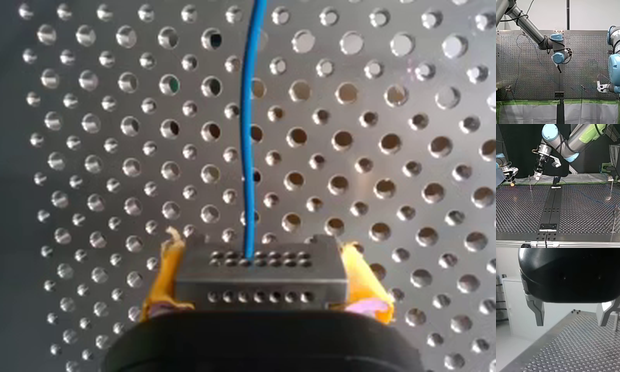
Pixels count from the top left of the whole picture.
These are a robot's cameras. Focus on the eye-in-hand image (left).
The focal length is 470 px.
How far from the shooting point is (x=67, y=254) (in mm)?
250

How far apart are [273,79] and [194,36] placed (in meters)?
0.040

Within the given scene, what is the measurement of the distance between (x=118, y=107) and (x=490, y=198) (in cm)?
17.3

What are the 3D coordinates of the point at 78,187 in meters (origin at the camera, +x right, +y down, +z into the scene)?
(-0.086, 0.001, 0.239)

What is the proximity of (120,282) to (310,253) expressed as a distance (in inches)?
6.06

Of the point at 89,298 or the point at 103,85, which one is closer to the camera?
the point at 103,85

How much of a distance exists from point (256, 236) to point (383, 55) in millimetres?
99

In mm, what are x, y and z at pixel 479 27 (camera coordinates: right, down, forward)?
(91, -62, 184)

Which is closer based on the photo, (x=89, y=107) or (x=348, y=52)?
(x=348, y=52)

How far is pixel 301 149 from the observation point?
210 mm

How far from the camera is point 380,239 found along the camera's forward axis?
0.701ft

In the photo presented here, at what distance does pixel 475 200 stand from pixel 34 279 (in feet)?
0.745

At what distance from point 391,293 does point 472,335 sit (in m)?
0.040

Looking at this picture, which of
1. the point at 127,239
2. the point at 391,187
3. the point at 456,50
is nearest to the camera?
the point at 456,50

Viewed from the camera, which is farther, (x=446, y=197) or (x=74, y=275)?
(x=74, y=275)

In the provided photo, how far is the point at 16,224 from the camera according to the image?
9.92 inches

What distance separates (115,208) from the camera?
0.237 meters

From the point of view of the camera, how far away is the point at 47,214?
0.246 m

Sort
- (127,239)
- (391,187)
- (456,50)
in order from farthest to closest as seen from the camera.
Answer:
(127,239) → (391,187) → (456,50)

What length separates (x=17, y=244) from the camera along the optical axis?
25.5cm

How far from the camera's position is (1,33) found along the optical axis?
227 millimetres

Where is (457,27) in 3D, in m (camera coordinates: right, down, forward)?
(0.083, -0.063, 0.186)

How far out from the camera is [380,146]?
203mm
